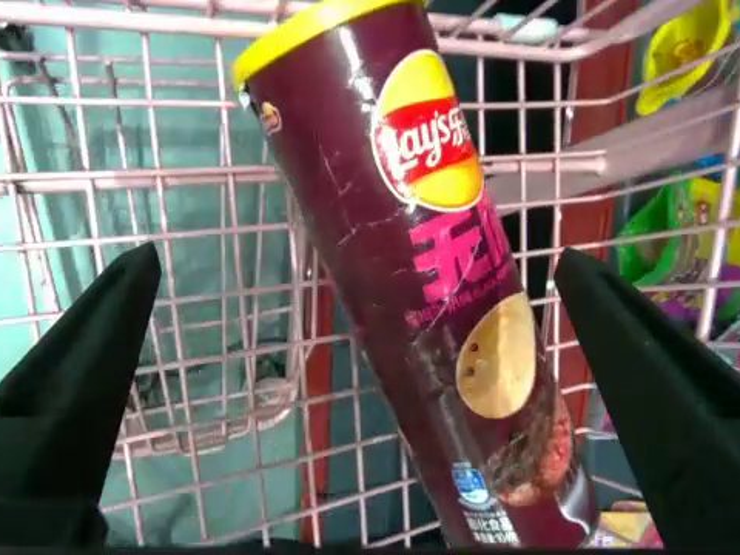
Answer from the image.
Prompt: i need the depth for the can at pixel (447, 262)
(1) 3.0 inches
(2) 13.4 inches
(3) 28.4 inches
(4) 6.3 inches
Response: (4) 6.3 inches

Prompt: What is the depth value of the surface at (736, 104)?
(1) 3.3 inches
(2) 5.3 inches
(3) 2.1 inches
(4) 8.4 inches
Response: (4) 8.4 inches

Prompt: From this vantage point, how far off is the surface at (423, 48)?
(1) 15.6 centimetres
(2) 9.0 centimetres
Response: (1) 15.6 centimetres

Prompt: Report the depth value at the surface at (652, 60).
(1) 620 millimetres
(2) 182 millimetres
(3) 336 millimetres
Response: (3) 336 millimetres

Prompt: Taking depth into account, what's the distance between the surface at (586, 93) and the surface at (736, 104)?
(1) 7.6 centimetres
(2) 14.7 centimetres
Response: (2) 14.7 centimetres

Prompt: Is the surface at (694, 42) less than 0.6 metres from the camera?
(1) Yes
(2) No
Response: (1) Yes

